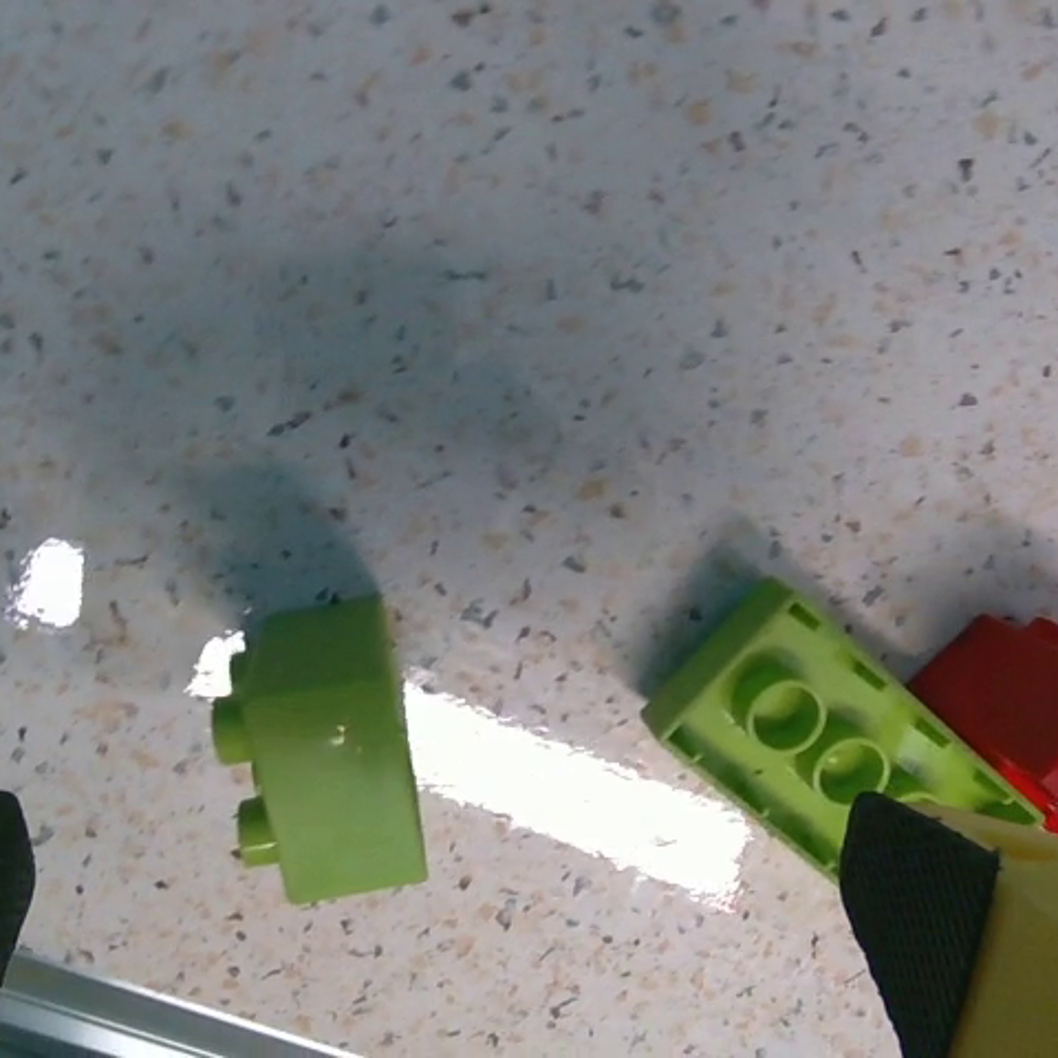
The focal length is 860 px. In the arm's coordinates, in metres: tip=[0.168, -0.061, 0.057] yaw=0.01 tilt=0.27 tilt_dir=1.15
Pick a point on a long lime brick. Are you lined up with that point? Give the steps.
Long lime brick: at (812, 739)
Going straight down, the gripper lands at: (420, 756)
Error right in the image ≈ 0.064 m
Error up in the image ≈ -0.009 m
Image right, in the arm's axes = (cos(yaw), sin(yaw)) = (cos(0.01), sin(0.01)) = (1.000, 0.010)
Image up, in the arm's axes = (-sin(yaw), cos(yaw)) = (-0.010, 1.000)
Move = error right × image right + error up × image up = 0.064 × (1.000, 0.010) + (-0.009) × (-0.010, 1.000) = (0.064, -0.008) m
Goal = tip + move = (0.168, -0.061) + (0.064, -0.008) = (0.232, -0.069) m
Length of the move = √(0.064² + (-0.008)²) = 0.064 m
Lined up (within 0.02 m)? 0.064 ≥ 0.02, so no
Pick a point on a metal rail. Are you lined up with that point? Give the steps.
Metal rail: at (120, 1021)
Going straight down, the gripper lands at: (420, 756)
Error right in the image ≈ -0.052 m
Error up in the image ≈ -0.066 m
Image right, in the arm's axes = (cos(yaw), sin(yaw)) = (cos(0.01), sin(0.01)) = (1.000, 0.010)
Image up, in the arm's axes = (-sin(yaw), cos(yaw)) = (-0.010, 1.000)
Move = error right × image right + error up × image up = -0.052 × (1.000, 0.010) + (-0.066) × (-0.010, 1.000) = (-0.051, -0.067) m
Goal = tip + move = (0.168, -0.061) + (-0.051, -0.067) = (0.117, -0.128) m
Length of the move = √((-0.051)² + (-0.067)²) = 0.084 m
Lined up (within 0.02 m)? 0.084 ≥ 0.02, so no
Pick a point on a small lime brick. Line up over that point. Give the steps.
Small lime brick: at (327, 752)
Going straight down, the gripper lands at: (420, 756)
Error right in the image ≈ -0.012 m
Error up in the image ≈ 0.001 m
Image right, in the arm's axes = (cos(yaw), sin(yaw)) = (cos(0.01), sin(0.01)) = (1.000, 0.010)
Image up, in the arm's axes = (-sin(yaw), cos(yaw)) = (-0.010, 1.000)
Move = error right × image right + error up × image up = -0.012 × (1.000, 0.010) + 0.001 × (-0.010, 1.000) = (-0.012, 0.001) m
Goal = tip + move = (0.168, -0.061) + (-0.012, 0.001) = (0.156, -0.060) m
Length of the move = √((-0.012)² + 0.001²) = 0.012 m
Already lined up (within 0.02 m)? 0.012 < 0.02, so yes
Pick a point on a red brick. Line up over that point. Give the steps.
Red brick: at (1043, 702)
Going straight down, the gripper lands at: (420, 756)
Error right in the image ≈ 0.095 m
Error up in the image ≈ -0.001 m
Image right, in the arm's axes = (cos(yaw), sin(yaw)) = (cos(0.01), sin(0.01)) = (1.000, 0.010)
Image up, in the arm's axes = (-sin(yaw), cos(yaw)) = (-0.010, 1.000)
Move = error right × image right + error up × image up = 0.095 × (1.000, 0.010) + (-0.001) × (-0.010, 1.000) = (0.095, 0.000) m
Goal = tip + move = (0.168, -0.061) + (0.095, 0.000) = (0.263, -0.061) m
Length of the move = √(0.095² + 0.000²) = 0.095 m
Already lined up (within 0.02 m)? 0.095 ≥ 0.02, so no
